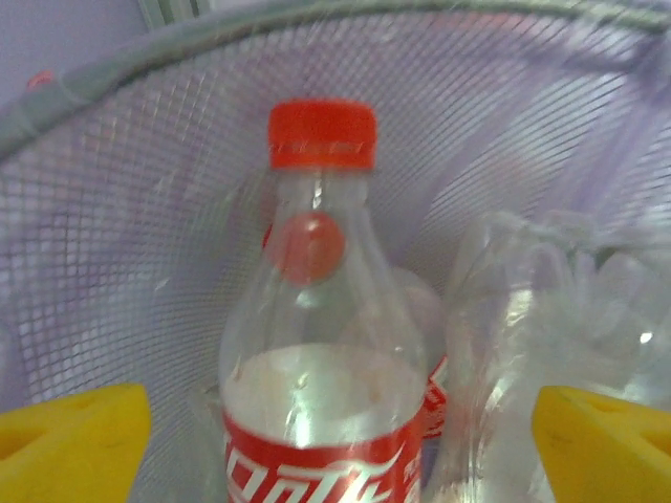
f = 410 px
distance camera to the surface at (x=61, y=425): 7.3 cm.
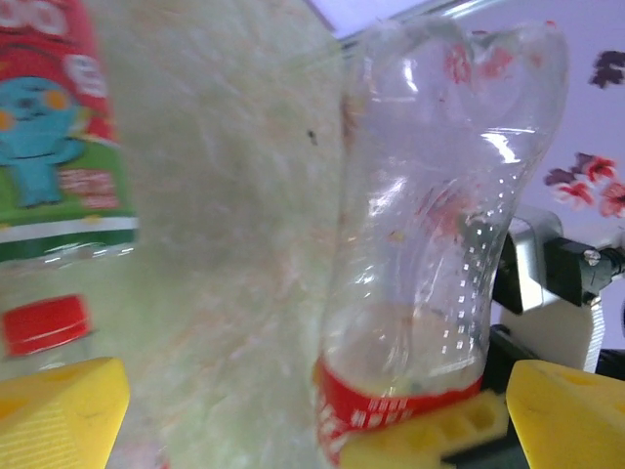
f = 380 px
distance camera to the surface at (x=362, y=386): 13.6 cm.
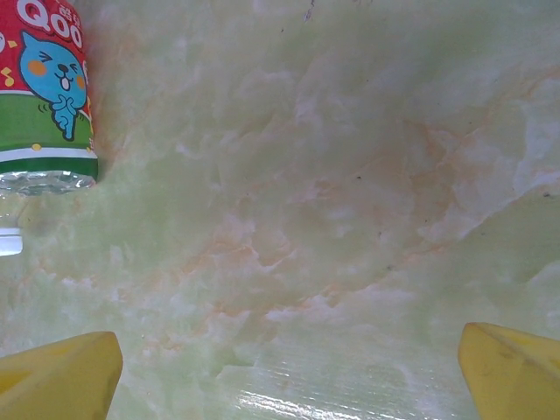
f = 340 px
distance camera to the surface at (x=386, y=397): 14.5 cm.
